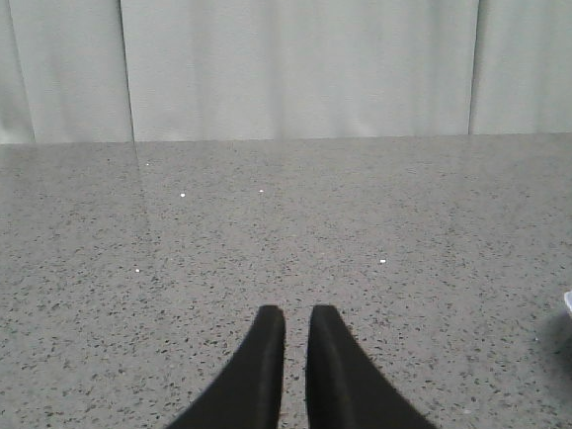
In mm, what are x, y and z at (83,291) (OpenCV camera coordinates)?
(-125, 47, 307)

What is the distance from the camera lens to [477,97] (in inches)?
24.31

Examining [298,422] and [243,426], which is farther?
[298,422]

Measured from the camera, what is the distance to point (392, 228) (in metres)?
0.379

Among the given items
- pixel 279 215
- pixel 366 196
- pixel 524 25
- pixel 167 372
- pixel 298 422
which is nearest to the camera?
pixel 298 422

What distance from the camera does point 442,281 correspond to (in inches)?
12.20

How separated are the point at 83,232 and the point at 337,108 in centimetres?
35.9

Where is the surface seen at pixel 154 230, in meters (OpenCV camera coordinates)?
(-0.102, 0.013, 0.383)

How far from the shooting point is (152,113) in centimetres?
59.9

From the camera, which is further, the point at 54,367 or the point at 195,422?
the point at 54,367

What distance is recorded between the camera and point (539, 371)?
0.770ft

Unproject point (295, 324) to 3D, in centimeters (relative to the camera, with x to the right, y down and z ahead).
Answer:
(0.6, 6.1, 27.1)

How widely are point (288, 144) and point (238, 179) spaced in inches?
5.25

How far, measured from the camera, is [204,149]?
58.4 centimetres

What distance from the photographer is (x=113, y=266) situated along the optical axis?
33.4 centimetres

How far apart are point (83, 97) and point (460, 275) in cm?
48.1

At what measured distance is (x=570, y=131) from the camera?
25.15 inches

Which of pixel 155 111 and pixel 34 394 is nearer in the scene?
pixel 34 394

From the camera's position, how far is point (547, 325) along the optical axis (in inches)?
10.51

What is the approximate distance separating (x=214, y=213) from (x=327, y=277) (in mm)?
136

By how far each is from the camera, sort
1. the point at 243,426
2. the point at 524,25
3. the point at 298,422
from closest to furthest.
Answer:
the point at 243,426, the point at 298,422, the point at 524,25

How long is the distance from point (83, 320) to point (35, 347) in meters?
0.028

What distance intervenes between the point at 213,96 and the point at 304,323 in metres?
0.398
